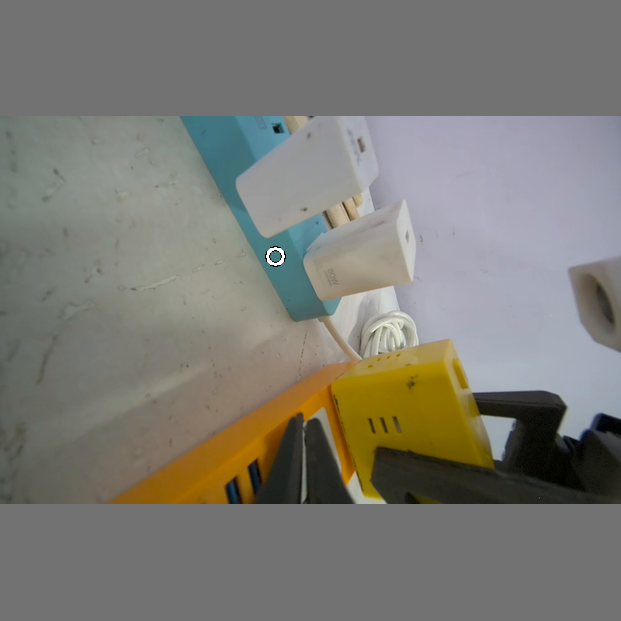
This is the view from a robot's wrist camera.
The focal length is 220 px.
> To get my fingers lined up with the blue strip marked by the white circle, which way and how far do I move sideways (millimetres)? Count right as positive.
-19
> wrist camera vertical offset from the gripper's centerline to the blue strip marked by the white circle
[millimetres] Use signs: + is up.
52
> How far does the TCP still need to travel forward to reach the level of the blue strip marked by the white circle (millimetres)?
76
